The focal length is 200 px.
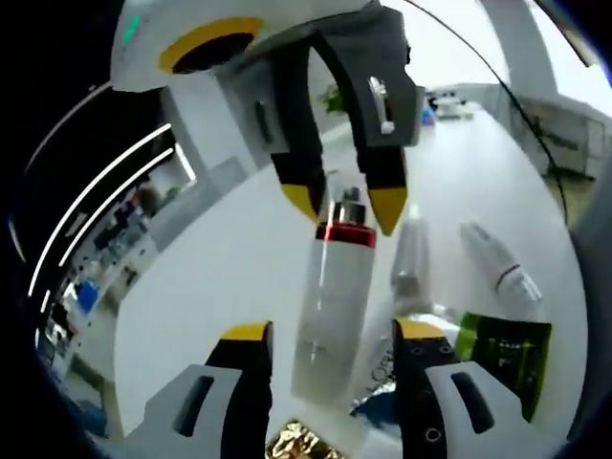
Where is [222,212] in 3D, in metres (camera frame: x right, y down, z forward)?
(-0.384, -0.084, 0.683)

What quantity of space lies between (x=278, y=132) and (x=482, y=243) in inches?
7.75

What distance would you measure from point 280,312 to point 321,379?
5.01 inches

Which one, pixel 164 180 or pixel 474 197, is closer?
pixel 474 197

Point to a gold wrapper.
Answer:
(301, 442)

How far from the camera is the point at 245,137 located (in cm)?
246.1

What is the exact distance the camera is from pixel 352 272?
0.377 feet

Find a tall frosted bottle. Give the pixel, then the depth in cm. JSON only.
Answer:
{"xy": [335, 316], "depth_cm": 11.1}

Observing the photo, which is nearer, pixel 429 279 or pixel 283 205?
pixel 429 279

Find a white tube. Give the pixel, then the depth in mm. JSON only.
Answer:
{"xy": [497, 268], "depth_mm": 129}

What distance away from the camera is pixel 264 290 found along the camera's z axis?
0.864ft

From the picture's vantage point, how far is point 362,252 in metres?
0.117

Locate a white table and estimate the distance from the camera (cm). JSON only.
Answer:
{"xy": [220, 258], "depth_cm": 39.1}

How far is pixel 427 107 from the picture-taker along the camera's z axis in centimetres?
64.0

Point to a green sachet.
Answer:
(506, 349)

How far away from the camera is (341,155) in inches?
26.28

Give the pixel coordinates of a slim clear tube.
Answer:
(413, 258)

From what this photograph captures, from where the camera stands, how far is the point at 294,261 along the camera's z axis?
291 millimetres

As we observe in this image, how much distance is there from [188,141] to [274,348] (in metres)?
2.675

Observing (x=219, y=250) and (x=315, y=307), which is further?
(x=219, y=250)

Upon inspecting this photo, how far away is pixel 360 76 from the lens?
0.061m

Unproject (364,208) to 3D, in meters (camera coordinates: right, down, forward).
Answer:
(0.025, -0.016, 0.124)

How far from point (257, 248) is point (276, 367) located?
0.785 feet
